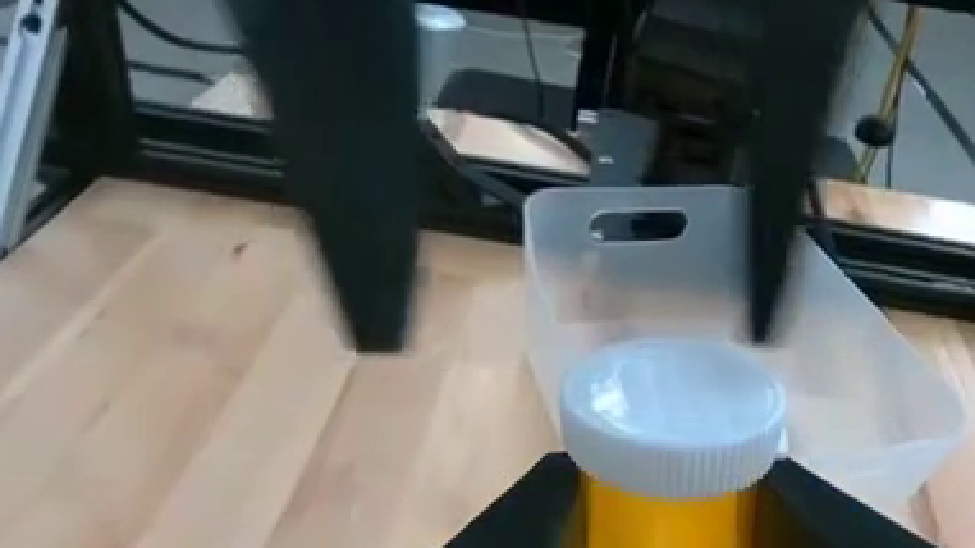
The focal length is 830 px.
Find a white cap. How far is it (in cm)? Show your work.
Position in the image: (671, 400)
Opposite edges: (561, 417), (781, 417)
Span in pixels = 781 - 561 = 220 px
Physical span ≈ 2.5 cm
Depth = focal length · physical span / span in pixels = 830 · 2.5 / 220 = 9.4 cm
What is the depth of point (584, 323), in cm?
46.1
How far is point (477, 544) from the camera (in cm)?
7.7
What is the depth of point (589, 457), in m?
0.094
